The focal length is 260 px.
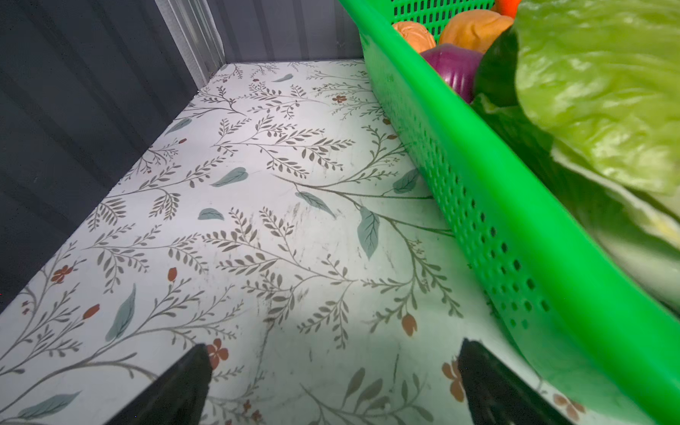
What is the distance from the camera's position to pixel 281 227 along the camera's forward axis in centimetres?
18.6

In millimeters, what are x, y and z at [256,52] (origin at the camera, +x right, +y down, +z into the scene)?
(-130, -234, 396)

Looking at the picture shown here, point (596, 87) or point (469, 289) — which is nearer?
point (596, 87)

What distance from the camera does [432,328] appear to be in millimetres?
139

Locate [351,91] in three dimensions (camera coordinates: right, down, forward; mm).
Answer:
(12, -128, 291)

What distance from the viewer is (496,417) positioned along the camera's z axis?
81 mm

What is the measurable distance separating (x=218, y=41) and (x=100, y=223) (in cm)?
31.0

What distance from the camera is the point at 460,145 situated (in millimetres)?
83

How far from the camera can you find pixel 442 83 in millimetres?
103

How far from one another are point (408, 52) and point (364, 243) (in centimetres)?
10.5

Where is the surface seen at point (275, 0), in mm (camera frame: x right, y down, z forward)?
(-87, -268, 342)

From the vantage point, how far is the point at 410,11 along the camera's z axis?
0.271 metres

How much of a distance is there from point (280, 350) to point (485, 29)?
0.860 feet

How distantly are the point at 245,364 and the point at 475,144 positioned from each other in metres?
0.143

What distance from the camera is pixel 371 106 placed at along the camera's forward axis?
0.270 m

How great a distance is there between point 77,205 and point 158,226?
12.6cm

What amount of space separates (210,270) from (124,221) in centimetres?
9.6

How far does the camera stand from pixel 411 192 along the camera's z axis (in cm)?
19.6

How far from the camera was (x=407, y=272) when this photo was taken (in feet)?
0.520

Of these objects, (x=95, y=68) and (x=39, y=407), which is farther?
(x=95, y=68)

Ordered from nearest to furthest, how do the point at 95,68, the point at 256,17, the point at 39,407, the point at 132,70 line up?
the point at 39,407 → the point at 95,68 → the point at 132,70 → the point at 256,17

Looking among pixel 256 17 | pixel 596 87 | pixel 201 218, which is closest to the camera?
pixel 596 87

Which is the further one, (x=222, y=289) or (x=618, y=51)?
(x=222, y=289)
